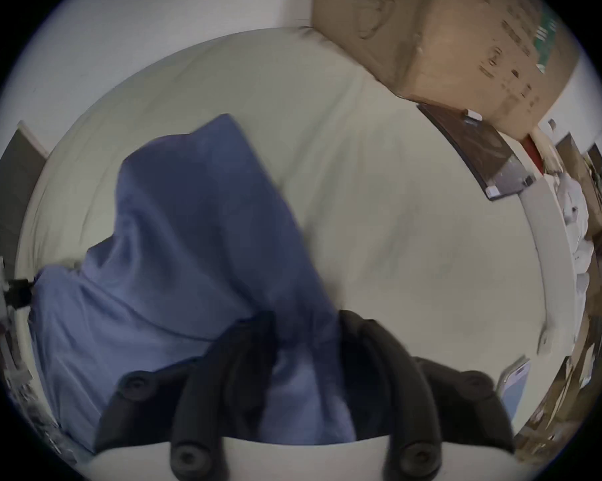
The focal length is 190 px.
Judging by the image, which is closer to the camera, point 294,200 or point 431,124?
point 294,200

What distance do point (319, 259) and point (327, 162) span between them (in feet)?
0.265

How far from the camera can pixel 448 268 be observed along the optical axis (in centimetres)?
12.2

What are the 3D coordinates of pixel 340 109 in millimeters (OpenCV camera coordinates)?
(42, -143, 170)

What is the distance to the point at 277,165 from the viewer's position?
0.144m

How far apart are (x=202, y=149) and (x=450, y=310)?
0.245 m

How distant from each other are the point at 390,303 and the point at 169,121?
30.3 cm

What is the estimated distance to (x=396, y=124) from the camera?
16.8 cm

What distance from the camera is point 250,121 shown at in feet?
0.531

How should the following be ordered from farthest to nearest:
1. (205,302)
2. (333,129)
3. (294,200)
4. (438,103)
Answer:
1. (438,103)
2. (333,129)
3. (294,200)
4. (205,302)

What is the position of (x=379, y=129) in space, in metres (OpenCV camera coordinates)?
(0.082, -0.116, 0.163)

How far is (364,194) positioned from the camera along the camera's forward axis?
138 millimetres

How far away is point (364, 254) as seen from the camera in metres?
0.125

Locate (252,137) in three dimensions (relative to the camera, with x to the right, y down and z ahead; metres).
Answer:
(-0.045, -0.095, 0.154)

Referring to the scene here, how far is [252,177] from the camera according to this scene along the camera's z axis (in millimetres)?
133

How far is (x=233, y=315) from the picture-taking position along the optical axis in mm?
105

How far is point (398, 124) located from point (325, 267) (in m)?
0.182

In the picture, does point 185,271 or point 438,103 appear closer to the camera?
point 185,271

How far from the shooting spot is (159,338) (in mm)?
94

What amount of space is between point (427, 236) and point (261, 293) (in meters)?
0.132

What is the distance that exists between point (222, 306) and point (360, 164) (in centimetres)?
15.0

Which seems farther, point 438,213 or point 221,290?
point 438,213

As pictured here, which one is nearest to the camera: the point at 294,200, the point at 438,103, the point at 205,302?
the point at 205,302
